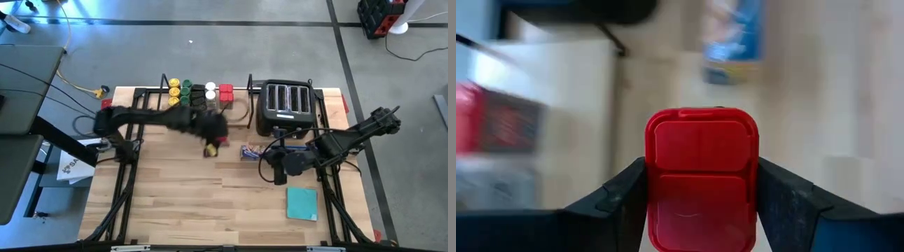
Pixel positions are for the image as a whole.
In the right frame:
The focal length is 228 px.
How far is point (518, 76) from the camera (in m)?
0.290
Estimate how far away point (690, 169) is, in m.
0.089
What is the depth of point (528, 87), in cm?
28.5
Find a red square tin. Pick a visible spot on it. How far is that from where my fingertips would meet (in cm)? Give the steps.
Where the fingertips would meet: at (702, 167), depth ~ 11.0 cm
Red square tin: at (701, 174), depth ~ 8.8 cm
Forward = object depth - fingertip depth = 8.8 - 11.0 = -2.2 cm
Right of the fingertips ~ -0.2 cm
Down from the fingertips ~ -0.1 cm
Total distance = sqrt(forward**2 + right**2 + down**2) = sqrt((-2.2)**2 + (-0.2)**2 + (-0.1)**2) = 2.2 cm
